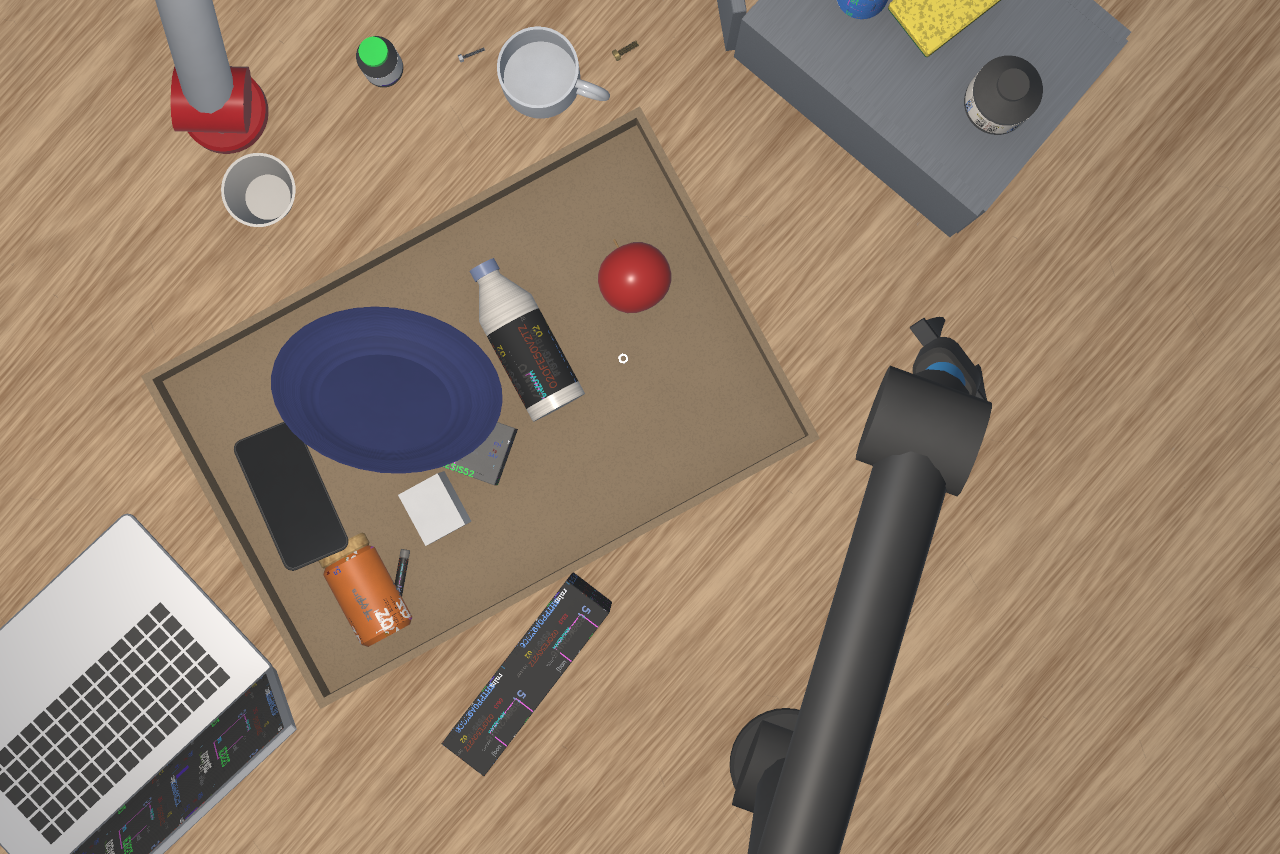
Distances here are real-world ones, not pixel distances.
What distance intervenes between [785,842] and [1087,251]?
35.15 inches

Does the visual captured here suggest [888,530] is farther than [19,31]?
No

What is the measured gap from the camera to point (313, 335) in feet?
10.920

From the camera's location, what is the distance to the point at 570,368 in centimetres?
336.9

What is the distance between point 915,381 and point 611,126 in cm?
59.4

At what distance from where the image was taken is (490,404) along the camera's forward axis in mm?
3298

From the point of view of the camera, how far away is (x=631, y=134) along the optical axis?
11.199ft

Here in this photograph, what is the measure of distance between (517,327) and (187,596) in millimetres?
461

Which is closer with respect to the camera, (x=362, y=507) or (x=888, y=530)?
(x=888, y=530)

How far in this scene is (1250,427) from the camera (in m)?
3.411

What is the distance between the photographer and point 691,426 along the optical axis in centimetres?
340.9

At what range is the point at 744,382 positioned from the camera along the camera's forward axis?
134.22 inches

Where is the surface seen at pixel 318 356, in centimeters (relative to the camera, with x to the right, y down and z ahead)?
(-33.8, -7.4, 332.1)

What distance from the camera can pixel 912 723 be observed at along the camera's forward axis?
340.6 centimetres

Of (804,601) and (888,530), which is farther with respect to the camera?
(804,601)

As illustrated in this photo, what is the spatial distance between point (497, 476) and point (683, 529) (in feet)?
0.730

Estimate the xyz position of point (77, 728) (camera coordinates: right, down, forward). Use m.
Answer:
(-0.605, 0.324, 3.394)
